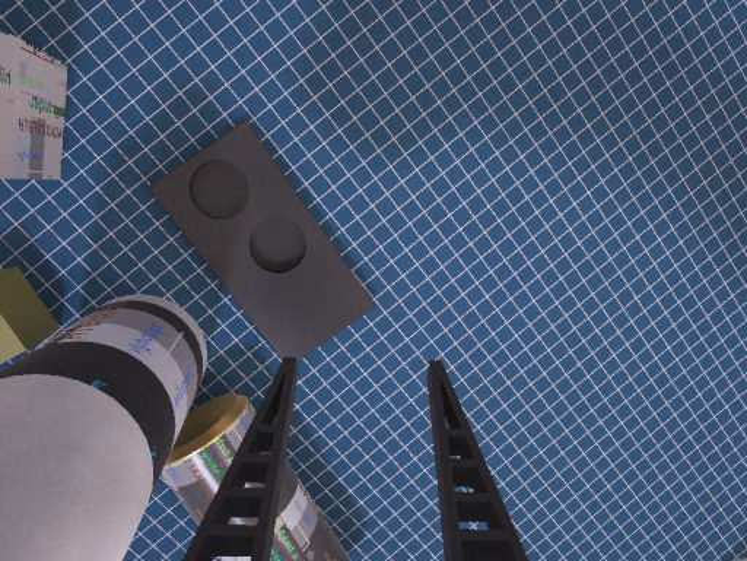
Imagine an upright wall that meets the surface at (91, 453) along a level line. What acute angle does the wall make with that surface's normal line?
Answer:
63°
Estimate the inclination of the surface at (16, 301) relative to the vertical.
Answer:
0°
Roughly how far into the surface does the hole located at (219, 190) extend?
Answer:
0.007 metres
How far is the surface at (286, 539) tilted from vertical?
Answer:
61°
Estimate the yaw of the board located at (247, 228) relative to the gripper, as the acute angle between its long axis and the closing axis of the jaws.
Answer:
54°
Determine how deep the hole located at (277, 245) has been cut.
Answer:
0.009 metres
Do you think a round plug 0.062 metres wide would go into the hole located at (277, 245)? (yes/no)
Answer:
No
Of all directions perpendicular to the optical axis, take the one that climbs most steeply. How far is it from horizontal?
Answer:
14°
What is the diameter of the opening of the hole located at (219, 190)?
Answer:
0.029 metres
